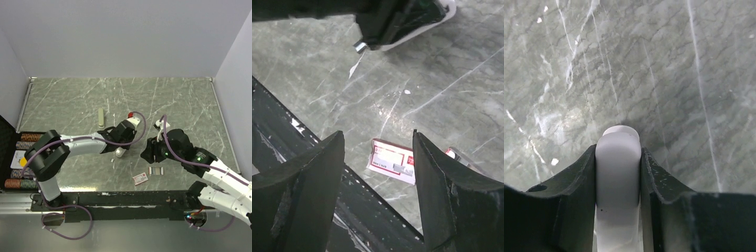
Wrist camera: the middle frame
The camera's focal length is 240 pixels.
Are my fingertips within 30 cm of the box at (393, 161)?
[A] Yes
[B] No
A
